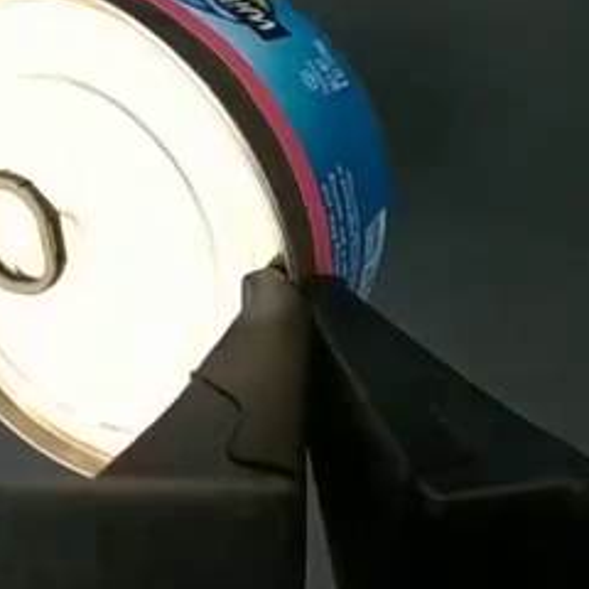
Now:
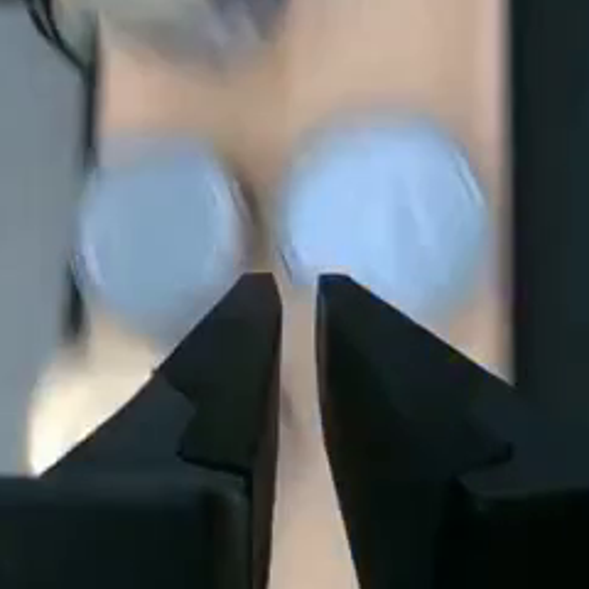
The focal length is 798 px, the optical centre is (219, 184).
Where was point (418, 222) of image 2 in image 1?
out of view
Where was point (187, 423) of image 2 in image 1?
on the gripper
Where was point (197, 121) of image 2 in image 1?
out of view
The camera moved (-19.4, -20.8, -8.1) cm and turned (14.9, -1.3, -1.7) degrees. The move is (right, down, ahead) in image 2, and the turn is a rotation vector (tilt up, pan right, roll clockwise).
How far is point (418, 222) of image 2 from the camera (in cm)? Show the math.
Same point in image 1: out of view, so can't triangulate
Depth ~ 30.9 cm
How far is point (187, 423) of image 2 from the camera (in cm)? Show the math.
Same point in image 1: it moves with the camera, so can't triangulate
Depth ~ 6.7 cm
